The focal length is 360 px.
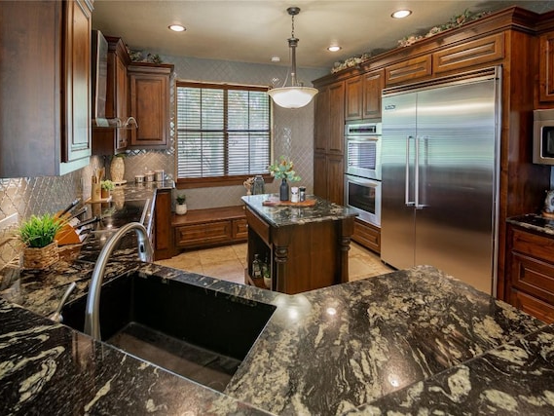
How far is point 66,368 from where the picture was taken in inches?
28.2

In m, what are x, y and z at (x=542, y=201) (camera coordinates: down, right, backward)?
(-0.06, 2.25, -2.92)

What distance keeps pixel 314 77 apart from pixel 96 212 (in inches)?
165

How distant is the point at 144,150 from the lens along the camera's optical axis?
16.5 ft

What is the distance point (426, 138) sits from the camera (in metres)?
3.40

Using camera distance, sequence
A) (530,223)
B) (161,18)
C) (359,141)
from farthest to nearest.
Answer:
(359,141) > (161,18) > (530,223)

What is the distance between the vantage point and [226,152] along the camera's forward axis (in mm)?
5504

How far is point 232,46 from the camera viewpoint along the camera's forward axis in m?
4.47

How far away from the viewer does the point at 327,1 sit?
3039 mm

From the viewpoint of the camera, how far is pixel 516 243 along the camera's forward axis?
2.72 meters

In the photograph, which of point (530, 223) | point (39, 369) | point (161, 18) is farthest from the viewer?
point (161, 18)

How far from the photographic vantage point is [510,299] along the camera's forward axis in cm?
279

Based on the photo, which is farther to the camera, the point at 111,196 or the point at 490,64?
the point at 111,196

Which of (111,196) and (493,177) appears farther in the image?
(111,196)

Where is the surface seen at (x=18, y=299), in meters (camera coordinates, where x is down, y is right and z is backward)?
(0.31, -0.87, -1.24)

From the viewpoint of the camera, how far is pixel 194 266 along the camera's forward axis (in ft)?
14.2

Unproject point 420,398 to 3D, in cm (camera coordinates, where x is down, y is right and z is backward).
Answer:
(34, 25, -62)

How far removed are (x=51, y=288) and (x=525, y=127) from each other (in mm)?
3289

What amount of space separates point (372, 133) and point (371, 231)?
4.01 feet

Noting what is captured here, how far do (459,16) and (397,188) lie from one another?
172 cm

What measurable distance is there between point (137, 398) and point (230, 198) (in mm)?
5053

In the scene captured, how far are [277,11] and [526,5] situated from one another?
2.20 m

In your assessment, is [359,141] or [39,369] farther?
[359,141]
